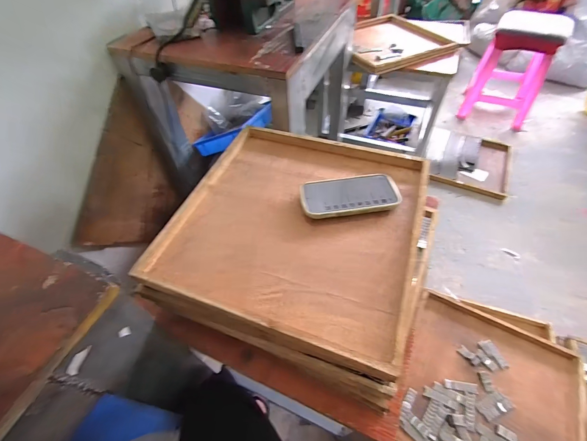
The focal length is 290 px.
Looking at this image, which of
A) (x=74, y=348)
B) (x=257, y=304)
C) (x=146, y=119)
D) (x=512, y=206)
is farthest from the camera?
(x=512, y=206)

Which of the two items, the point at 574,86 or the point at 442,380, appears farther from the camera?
the point at 574,86

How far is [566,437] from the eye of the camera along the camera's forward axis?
0.667 meters

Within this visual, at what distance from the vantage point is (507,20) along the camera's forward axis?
5.036 ft

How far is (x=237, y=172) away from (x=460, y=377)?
0.753m

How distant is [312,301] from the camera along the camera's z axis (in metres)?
0.420

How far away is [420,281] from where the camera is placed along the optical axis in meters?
0.528

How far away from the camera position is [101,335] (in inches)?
12.94

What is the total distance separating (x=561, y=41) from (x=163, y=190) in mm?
1852

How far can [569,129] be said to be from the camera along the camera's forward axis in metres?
1.637

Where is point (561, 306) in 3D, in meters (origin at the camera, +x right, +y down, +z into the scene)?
(0.929, 0.297, 1.013)

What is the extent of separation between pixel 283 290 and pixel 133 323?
201 millimetres

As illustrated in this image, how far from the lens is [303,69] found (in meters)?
0.687

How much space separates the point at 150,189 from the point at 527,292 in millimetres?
1396

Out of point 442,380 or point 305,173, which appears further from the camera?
point 442,380

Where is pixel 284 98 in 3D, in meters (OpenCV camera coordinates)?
(-0.020, -0.273, 0.657)

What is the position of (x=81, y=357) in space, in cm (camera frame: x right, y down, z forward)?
(-22.5, 14.5, 31.0)

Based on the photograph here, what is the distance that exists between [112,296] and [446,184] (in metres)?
1.452

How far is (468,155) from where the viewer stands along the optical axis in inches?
58.90

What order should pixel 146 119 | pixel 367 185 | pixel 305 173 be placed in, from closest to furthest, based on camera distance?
pixel 367 185, pixel 305 173, pixel 146 119

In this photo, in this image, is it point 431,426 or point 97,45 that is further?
point 97,45

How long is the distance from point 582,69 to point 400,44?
1.644 metres

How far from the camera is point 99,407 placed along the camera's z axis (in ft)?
2.298
